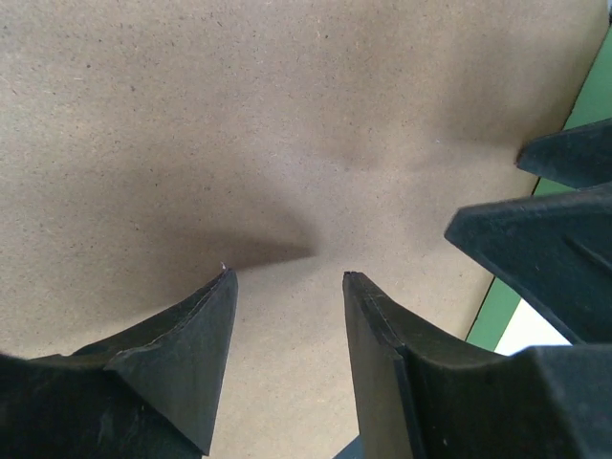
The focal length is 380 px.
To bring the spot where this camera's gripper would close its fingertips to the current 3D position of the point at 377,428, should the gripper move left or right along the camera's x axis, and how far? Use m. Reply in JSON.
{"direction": "right", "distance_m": 0.023}

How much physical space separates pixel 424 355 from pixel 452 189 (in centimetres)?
13.5

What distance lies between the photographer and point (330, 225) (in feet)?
0.538

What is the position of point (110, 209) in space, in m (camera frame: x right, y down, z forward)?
(-0.066, -0.008, 0.124)

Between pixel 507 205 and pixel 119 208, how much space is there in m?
0.125

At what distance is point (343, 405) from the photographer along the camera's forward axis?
235 millimetres

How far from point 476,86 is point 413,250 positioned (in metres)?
0.081

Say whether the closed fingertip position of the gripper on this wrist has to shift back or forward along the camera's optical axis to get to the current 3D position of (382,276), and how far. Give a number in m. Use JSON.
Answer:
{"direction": "forward", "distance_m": 0.044}

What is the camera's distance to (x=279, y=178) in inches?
5.67

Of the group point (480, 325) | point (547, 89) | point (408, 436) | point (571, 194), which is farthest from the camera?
point (480, 325)

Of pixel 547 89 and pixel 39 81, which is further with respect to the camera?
pixel 547 89

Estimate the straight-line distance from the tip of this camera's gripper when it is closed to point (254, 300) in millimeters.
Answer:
27

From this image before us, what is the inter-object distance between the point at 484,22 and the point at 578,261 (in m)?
0.102

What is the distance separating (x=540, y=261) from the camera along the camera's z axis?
0.111 m

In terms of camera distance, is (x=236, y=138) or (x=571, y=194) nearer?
(x=571, y=194)

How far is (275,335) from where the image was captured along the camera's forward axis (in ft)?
0.597

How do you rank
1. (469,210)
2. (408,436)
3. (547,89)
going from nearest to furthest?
(408,436) → (469,210) → (547,89)

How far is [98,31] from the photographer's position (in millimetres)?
101

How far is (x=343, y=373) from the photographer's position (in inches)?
8.61

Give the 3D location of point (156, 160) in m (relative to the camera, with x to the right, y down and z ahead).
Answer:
(-0.050, -0.024, 0.123)

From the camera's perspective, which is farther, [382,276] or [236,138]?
[382,276]

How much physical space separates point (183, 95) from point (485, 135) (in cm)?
13.6

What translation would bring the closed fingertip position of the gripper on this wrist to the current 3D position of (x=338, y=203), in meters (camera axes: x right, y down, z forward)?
(0.019, -0.032, 0.011)

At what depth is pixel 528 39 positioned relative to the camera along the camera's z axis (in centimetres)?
16.0

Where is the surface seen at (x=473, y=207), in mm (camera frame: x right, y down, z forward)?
(54, -9, 122)

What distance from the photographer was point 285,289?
171 millimetres
